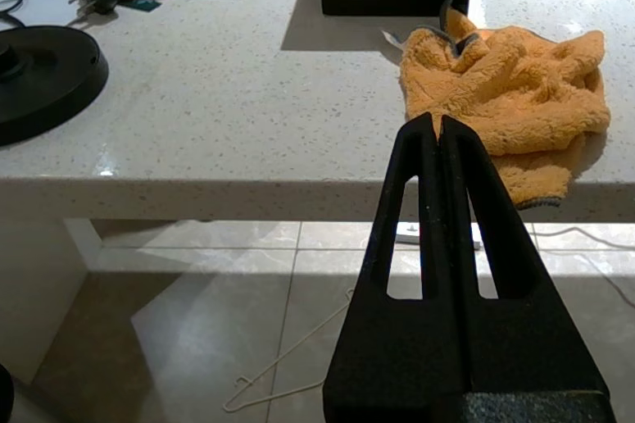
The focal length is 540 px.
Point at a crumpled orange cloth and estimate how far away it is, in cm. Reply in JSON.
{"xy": [512, 97], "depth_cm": 37.1}
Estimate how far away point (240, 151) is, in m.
0.352
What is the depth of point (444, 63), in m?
0.411
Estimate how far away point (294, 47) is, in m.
0.452
